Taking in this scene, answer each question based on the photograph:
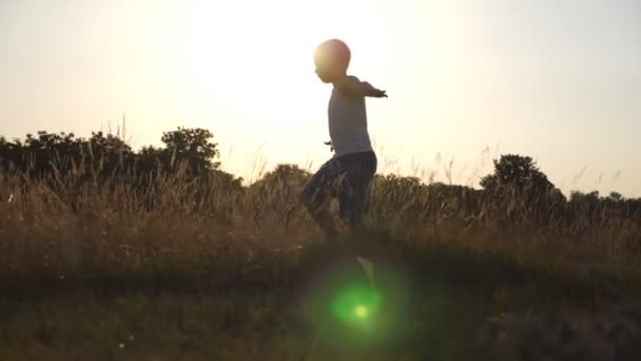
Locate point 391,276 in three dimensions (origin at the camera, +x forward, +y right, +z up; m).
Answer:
(6.19, 0.58, -0.78)

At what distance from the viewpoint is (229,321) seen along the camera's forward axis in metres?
4.98

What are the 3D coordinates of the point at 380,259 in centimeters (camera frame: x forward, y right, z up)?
(676, 53, -70)

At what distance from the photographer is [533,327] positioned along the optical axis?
12.4 feet

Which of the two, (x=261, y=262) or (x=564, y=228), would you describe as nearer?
(x=261, y=262)

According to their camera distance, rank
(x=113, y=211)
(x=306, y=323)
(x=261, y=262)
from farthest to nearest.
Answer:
(x=113, y=211), (x=261, y=262), (x=306, y=323)

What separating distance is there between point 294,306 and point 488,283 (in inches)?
65.1

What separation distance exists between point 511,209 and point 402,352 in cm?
546

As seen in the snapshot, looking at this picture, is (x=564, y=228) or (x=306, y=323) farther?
(x=564, y=228)

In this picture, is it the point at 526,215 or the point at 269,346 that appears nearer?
the point at 269,346

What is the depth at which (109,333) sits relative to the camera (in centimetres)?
457

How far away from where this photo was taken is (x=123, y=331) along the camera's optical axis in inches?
181

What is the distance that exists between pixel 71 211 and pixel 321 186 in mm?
2659

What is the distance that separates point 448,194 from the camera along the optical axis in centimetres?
979

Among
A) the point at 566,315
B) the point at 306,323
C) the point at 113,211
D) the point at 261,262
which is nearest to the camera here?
the point at 566,315

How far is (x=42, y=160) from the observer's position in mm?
19062

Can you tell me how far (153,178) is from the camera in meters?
10.2

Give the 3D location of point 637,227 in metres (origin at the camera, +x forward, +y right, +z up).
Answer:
(9.79, 4.09, -0.60)

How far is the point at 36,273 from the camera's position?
21.3 feet

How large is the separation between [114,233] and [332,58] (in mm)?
2740

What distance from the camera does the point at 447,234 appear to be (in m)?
7.63

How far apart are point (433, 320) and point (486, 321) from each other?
0.42 meters

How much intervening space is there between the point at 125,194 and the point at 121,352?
4451mm
